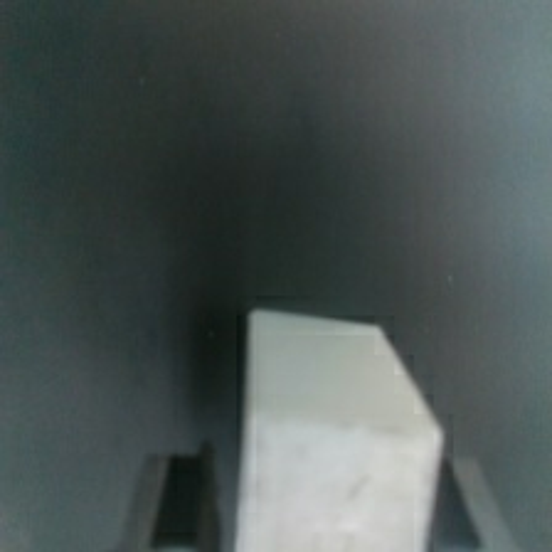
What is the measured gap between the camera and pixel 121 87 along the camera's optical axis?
0.259ft

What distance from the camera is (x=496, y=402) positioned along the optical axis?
0.094 metres

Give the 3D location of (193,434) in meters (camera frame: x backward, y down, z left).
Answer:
(-0.090, 0.021, 0.020)

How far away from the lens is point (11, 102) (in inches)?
3.07

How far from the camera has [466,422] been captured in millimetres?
94

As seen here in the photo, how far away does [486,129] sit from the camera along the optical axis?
3.38 inches

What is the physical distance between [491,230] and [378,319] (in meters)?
0.028

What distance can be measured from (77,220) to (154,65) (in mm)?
24

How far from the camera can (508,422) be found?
0.095m

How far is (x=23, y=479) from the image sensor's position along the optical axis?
0.289ft

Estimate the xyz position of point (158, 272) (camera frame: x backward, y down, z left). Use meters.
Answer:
(-0.084, 0.000, 0.026)

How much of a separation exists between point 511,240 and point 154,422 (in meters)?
0.085

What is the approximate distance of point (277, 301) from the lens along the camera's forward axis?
8.7 centimetres

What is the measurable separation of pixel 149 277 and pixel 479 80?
0.247 feet

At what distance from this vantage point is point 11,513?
0.292ft

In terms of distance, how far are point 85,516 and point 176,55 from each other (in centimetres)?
6.2

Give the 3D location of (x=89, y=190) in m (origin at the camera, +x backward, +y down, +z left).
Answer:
(-0.081, -0.009, 0.039)

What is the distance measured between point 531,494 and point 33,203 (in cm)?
12.2
